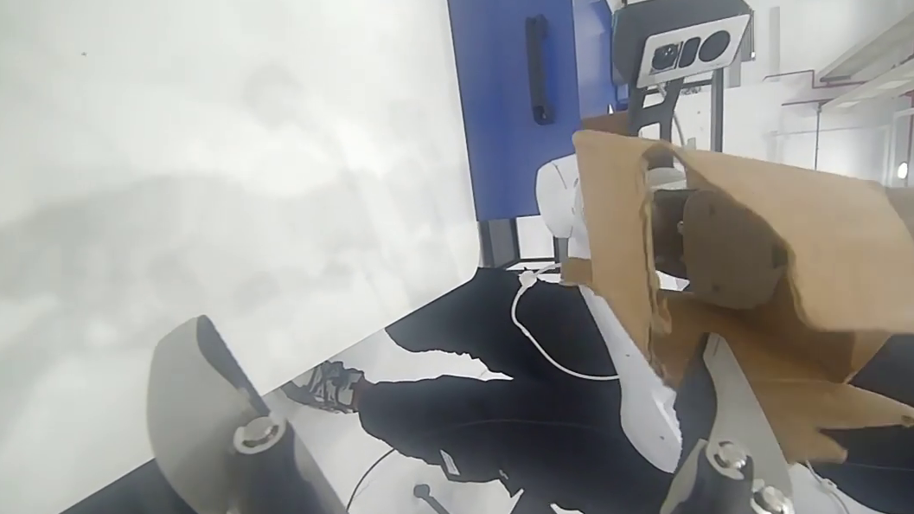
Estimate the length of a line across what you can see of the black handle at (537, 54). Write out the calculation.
Physical span ≈ 14.5 cm
Edges: (535, 16), (543, 124)
Span in pixels = sqrt((543 - 535)^2 + (124 - 16)^2) = 108 px
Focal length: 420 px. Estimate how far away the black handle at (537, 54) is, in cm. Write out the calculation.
Distance from the camera = focal length * physical span / span in pixels = 420 * 14.5 / 108 = 56.4 cm
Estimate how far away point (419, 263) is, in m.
0.50
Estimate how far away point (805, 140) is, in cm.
637.5
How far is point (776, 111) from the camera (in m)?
6.33
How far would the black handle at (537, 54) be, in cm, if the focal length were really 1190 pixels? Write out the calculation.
Distance from the camera = focal length * physical span / span in pixels = 1190 * 14.5 / 108 = 159.8 cm
